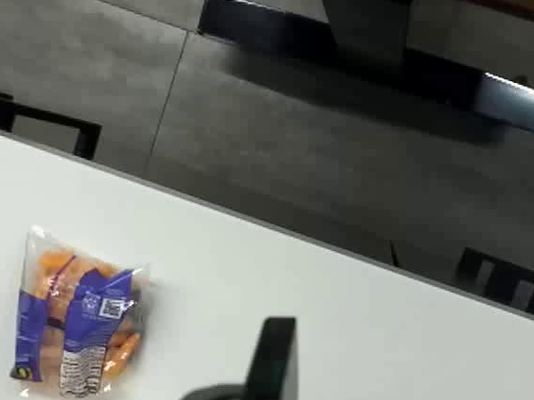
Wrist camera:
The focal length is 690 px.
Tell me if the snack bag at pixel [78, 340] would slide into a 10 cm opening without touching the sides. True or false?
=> True.
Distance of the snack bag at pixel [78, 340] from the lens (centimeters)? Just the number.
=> 45.7
